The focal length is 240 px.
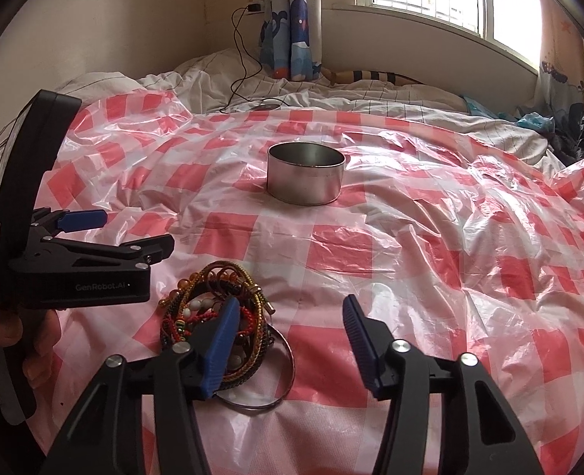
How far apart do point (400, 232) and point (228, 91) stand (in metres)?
0.796

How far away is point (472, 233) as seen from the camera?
0.715 ft

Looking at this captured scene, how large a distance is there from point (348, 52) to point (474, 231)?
39.54 inches

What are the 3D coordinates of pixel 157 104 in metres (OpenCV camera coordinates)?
(-0.334, -0.333, 0.459)

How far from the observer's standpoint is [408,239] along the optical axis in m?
0.211

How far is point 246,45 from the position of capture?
2.610 ft

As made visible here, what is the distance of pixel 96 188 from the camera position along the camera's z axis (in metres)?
0.280

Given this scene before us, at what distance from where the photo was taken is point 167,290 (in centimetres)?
18.4

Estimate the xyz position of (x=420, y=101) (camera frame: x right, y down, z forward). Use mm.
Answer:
(467, -497, 676)

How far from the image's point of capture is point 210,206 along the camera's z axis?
0.878 ft

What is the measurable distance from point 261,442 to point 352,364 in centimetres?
7.2

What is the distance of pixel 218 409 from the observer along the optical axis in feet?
0.361

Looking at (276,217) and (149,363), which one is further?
(276,217)

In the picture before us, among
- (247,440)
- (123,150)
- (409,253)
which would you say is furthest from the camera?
(123,150)

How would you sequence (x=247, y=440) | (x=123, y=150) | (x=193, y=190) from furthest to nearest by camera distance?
(x=123, y=150) > (x=193, y=190) > (x=247, y=440)

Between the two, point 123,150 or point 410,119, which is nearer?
point 123,150

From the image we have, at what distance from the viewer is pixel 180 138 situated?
0.424 m

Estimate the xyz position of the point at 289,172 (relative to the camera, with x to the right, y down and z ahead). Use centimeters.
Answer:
(-0.3, -7.3, 26.3)

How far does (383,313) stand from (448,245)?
0.118 metres

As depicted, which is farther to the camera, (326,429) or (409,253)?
(409,253)

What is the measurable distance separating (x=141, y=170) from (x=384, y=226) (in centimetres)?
39.1

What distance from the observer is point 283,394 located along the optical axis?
120mm

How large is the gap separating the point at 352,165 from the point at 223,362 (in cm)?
33.9
